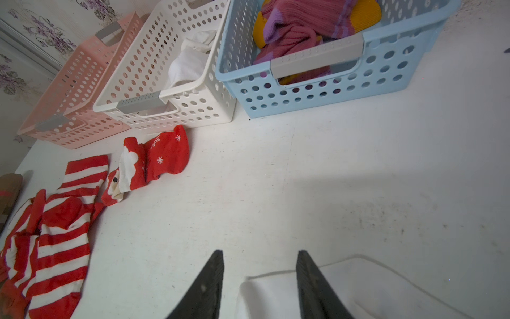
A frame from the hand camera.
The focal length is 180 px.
Prompt: Which vertical rule-of-thirds line is the blue basket @ (395, 42) nearer to: left or right?
Response: right

Prompt: If the image were mistakenly rotated a full 360 degrees, which side of centre would the blue basket @ (395, 42) land on, left or right?
Response: right

